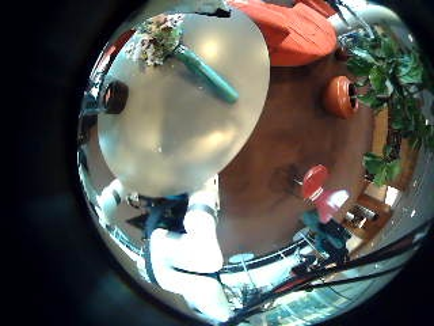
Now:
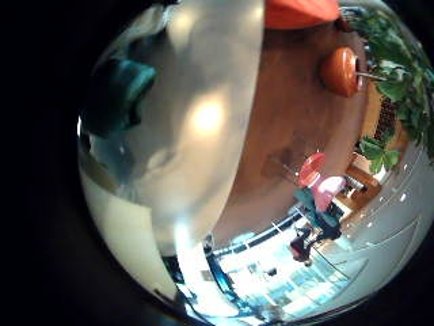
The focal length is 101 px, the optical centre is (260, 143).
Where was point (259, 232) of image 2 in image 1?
[260, 256]
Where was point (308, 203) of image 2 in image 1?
[314, 225]
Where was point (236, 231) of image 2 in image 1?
[235, 248]
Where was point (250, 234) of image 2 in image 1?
[249, 255]
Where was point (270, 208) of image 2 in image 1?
[274, 227]
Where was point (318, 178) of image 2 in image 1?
[321, 192]
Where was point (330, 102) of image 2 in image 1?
[333, 126]
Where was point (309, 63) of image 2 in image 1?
[312, 92]
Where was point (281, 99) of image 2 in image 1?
[288, 121]
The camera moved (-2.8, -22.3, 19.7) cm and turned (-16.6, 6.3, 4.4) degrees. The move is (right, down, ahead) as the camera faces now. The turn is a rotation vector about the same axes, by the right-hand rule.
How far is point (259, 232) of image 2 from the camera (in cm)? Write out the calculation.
Same point in image 1: (260, 256)
Lens distortion: too large to triangulate
Depth ≈ 231.9 cm
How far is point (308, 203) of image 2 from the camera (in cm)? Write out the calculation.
Same point in image 1: (314, 225)
Lens distortion: too large to triangulate
Depth ≈ 183.1 cm
